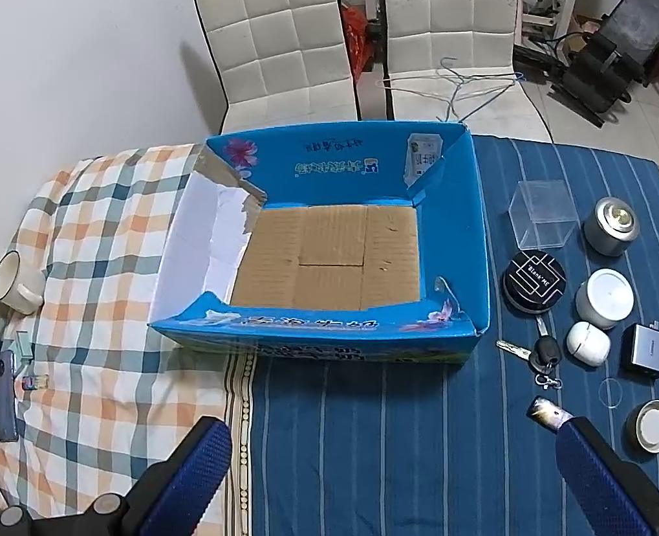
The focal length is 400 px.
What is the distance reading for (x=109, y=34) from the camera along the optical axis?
2.499 feet

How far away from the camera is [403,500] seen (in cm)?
35.7

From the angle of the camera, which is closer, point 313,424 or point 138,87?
point 313,424

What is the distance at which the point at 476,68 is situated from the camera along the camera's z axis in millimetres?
1032

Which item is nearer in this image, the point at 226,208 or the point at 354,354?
the point at 354,354

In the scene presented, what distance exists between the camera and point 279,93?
1.129 m

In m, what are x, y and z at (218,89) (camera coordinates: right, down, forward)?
(-0.429, -0.662, 1.339)

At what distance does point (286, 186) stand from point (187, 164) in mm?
218

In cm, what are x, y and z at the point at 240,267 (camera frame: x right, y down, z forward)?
(-11.4, -0.2, 50.3)

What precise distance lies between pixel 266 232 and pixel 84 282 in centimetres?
32.3

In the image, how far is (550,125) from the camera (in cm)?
140.1

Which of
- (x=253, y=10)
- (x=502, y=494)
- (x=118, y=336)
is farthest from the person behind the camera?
(x=253, y=10)

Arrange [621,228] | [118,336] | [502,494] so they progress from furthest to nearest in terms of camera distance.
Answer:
[118,336]
[621,228]
[502,494]

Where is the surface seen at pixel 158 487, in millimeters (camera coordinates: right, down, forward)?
(-45, 52, 81)

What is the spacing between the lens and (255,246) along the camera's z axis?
51.4 cm

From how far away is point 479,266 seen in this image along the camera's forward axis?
0.343 m

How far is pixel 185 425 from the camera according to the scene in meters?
0.429

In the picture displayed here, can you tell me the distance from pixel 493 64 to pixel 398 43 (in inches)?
11.81

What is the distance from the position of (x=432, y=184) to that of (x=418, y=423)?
28.2 centimetres

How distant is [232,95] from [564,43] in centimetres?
160.2

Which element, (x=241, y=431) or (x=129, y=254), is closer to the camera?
(x=241, y=431)

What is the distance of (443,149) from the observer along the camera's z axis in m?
0.435

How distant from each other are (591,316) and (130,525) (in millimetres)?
483
